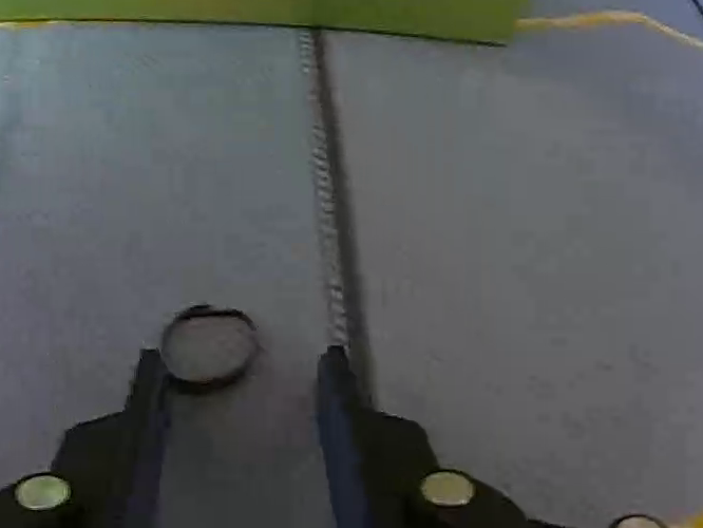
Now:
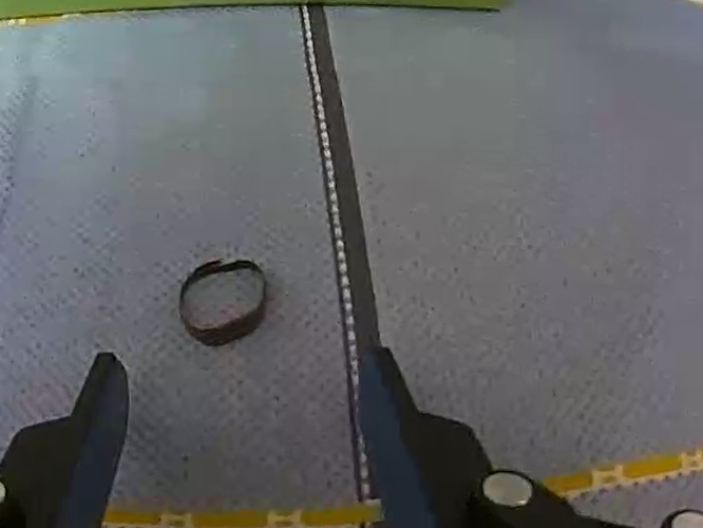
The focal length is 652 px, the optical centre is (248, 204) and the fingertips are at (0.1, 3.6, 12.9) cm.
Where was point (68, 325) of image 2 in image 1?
[45, 365]
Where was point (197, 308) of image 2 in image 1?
[181, 356]
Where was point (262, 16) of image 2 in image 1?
[263, 37]
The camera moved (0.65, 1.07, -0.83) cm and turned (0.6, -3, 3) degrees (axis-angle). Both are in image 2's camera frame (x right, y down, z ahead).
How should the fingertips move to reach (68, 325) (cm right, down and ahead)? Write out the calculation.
Match in image 1: (45, 365)
Lens distortion: too large to triangulate
Depth by eye ≈ 14.1 cm
Right of the camera ≈ -4.1 cm
Down from the camera ≈ 2.7 cm
From the fingertips = (right, down, depth) − fingertips = (-4.1, 2.7, 14.1) − (0.1, 3.6, 12.9) = (-4.2, -0.9, 1.2) cm
Would the fingertips close on that exact spot? maybe
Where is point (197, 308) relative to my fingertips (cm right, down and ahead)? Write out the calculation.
Match in image 1: (181, 356)
Lens distortion: small
With the camera's turn undone = (181, 356) rotated by (-0.6, 3, -3) degrees = (223, 365)
Disparity in y = 365 − 308 = 57 px
Pixels from centre = 365 − 204 = 161 px
Depth = (focal length × move down − pixels from centre × move ahead) ÷ disparity = (652 × 1.07 − 161 × (-0.83)) ÷ 57 = (697.64 − (-133.63)) ÷ 57 = 831.27 ÷ 57 = 14.6 cm
Right of the camera = (x − centre x) × depth ÷ focal length = (197 − 248) × 14.6 ÷ 652 = -1.1 cm
Down from the camera = (y − centre y) × depth ÷ focal length = (308 − 204) × 14.6 ÷ 652 = 2.3 cm
From the fingertips = (right, down, depth) − fingertips = (-1.1, 2.3, 14.6) − (0.1, 3.6, 12.9) = (-1.2, -1.3, 1.7) cm
Would the fingertips close on that exact spot? no
